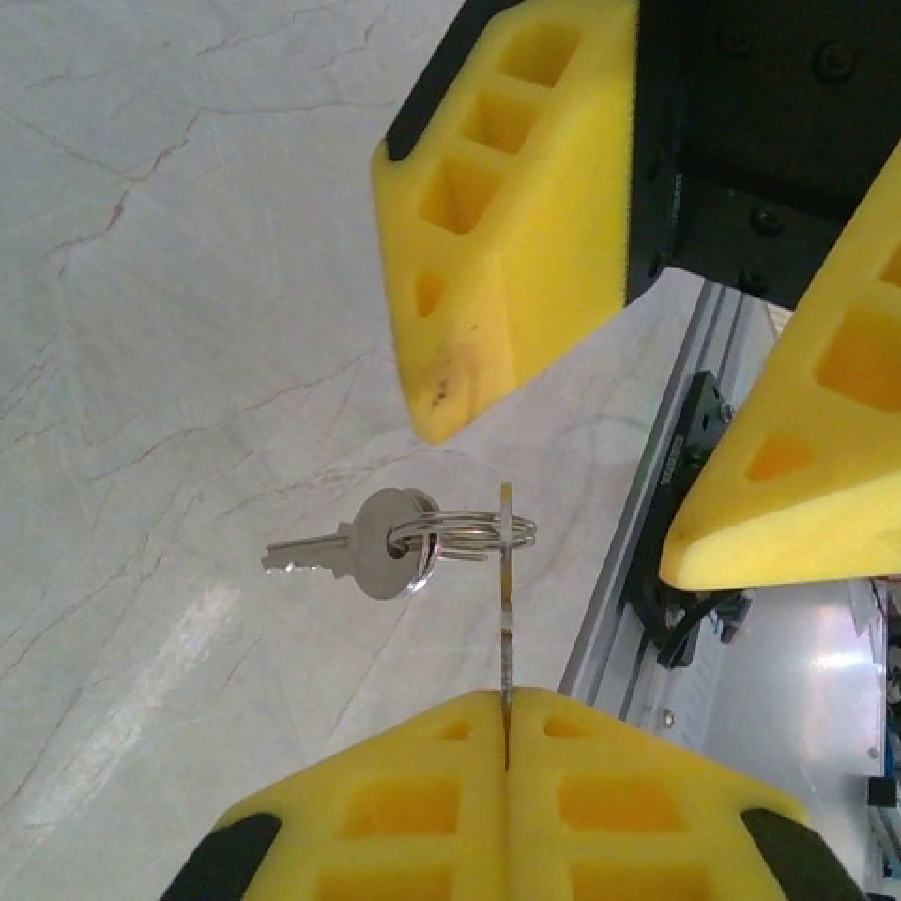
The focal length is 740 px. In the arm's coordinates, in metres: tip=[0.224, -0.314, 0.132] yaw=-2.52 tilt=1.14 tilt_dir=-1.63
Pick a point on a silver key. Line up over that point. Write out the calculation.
Silver key: at (359, 552)
Spot straight below the gripper: (73, 720)
Error right in the image ≈ -0.004 m
Error up in the image ≈ 0.025 m
Image right, in the arm's axes = (cos(yaw), sin(yaw)) = (cos(-2.52), sin(-2.52)) = (-0.813, -0.582)
Image up, in the arm's axes = (-sin(yaw), cos(yaw)) = (0.582, -0.813)
Move = error right * image right + error up * image up = -0.004 * (-0.813, -0.582) + 0.025 * (0.582, -0.813) = (0.018, -0.018) m
New position = tip + move = (0.224, -0.314) + (0.018, -0.018) = (0.242, -0.332) m
Distance to move = sqrt(0.018^2 + (-0.018)^2) = 0.025 m
Lined up before moving (within 0.02 m)? 0.025 >= 0.02, so no
